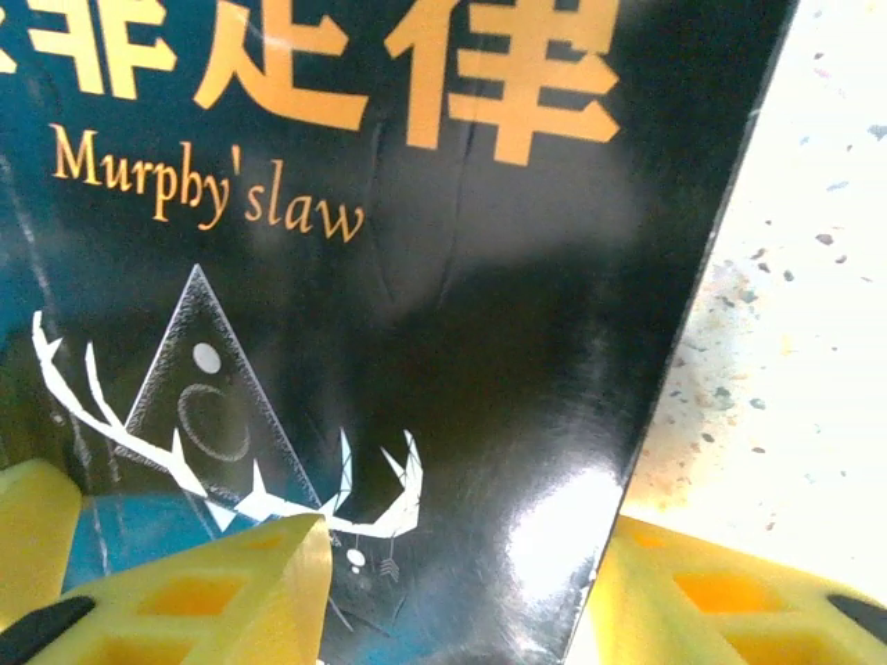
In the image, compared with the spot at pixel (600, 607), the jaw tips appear higher.
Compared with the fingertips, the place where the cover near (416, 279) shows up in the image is higher.
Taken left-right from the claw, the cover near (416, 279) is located 0.5 cm to the left.
